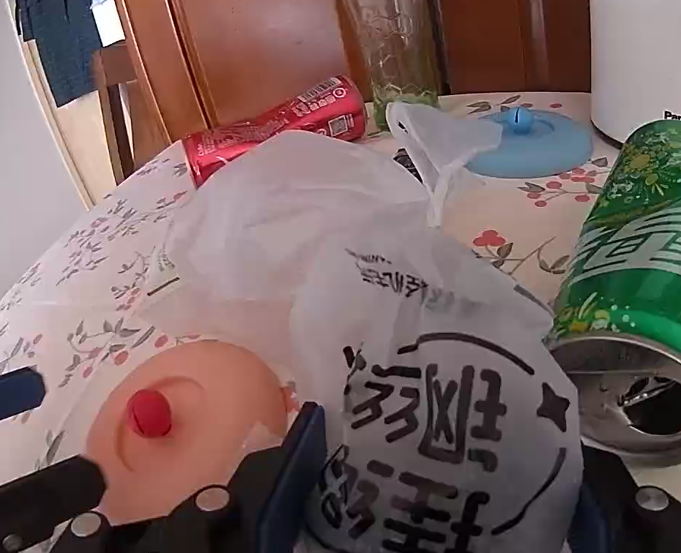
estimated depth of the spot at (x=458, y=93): 40 centimetres
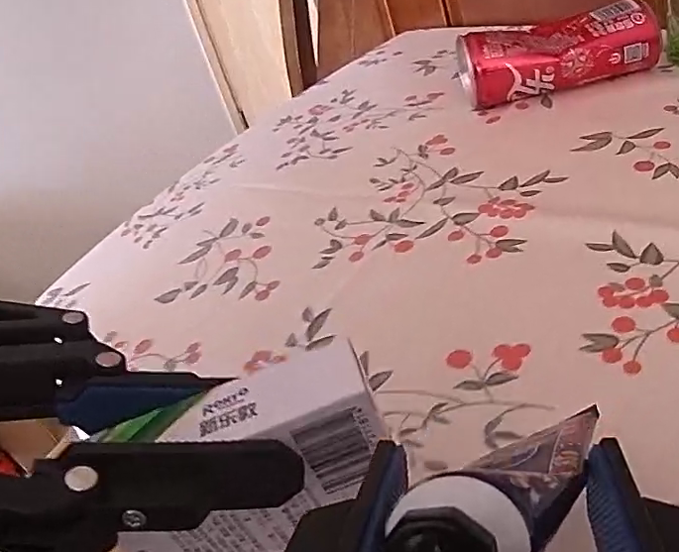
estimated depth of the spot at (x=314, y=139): 48 centimetres
